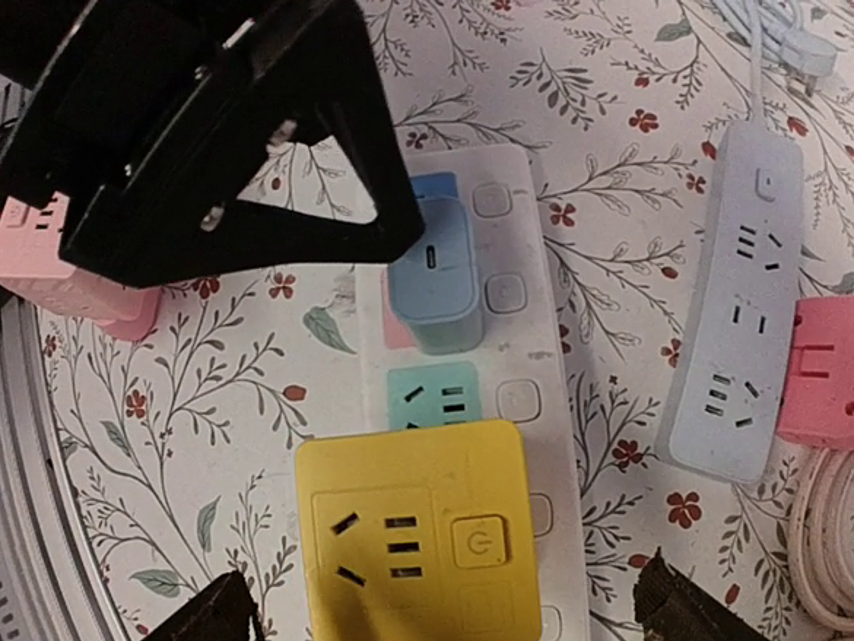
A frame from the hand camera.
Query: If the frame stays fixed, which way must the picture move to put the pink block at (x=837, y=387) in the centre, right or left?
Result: Left
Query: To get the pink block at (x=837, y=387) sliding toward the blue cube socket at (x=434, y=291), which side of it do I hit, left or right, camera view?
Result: Right
